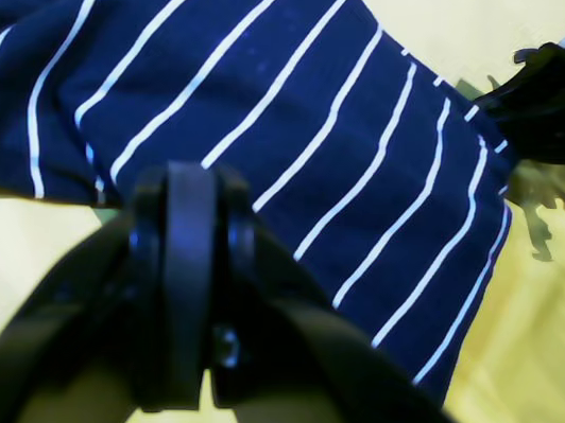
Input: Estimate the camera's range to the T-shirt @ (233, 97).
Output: 0.291 m.
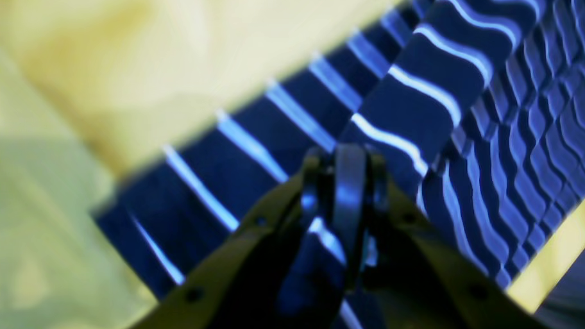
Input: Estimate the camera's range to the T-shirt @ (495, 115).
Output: 0.254 m.
